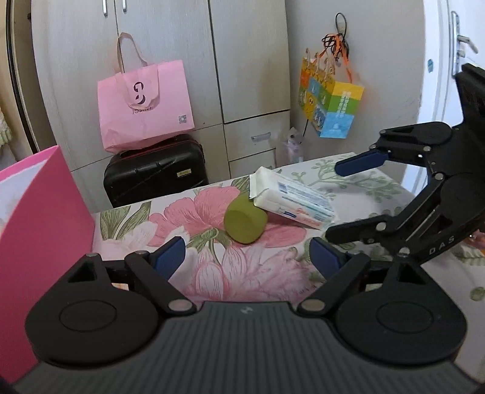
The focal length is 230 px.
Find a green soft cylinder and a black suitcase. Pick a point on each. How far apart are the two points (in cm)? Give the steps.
Green soft cylinder: pixel (245, 222), depth ~ 19.6 cm
Black suitcase: pixel (155, 173), depth ~ 67.0 cm
Offset in the image plane ~ 29.1 cm
Depth offset = 67.0 - 19.6 = 47.4 cm
Total distance = sqrt(offset in the image plane**2 + depth offset**2) = sqrt(29.1**2 + 47.4**2) = 55.6 cm
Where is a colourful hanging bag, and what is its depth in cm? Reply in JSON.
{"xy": [330, 103], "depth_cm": 60.2}
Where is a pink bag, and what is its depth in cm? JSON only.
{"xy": [145, 106], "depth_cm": 65.1}
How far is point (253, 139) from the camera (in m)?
1.042
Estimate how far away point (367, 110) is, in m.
0.603
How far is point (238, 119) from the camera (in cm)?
95.4
